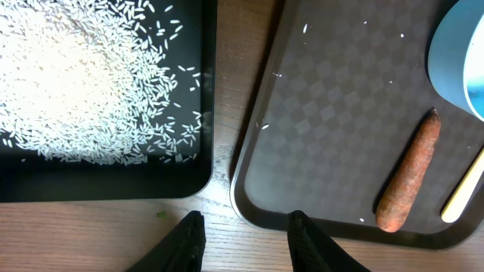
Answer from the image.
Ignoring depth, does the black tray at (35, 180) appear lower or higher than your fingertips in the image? The black tray at (35, 180) is higher in the image.
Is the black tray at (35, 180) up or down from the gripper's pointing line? Move down.
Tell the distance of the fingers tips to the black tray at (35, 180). 0.187 metres from the fingertips.
